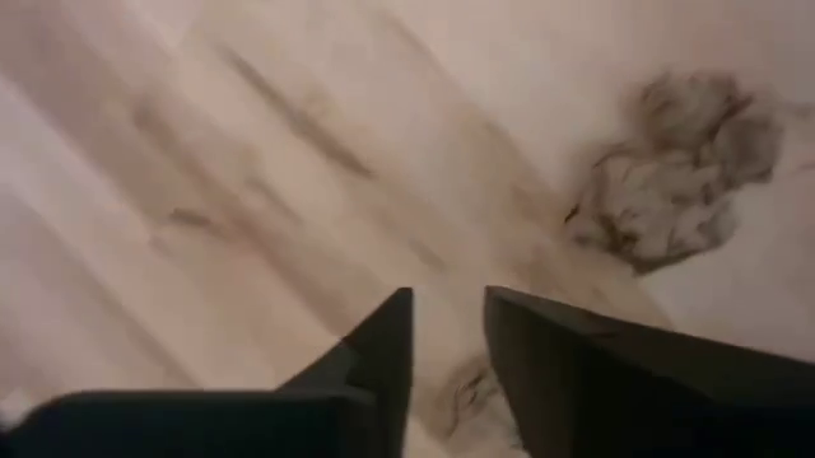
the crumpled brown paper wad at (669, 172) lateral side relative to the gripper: right
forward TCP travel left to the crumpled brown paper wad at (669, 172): 9.0 cm
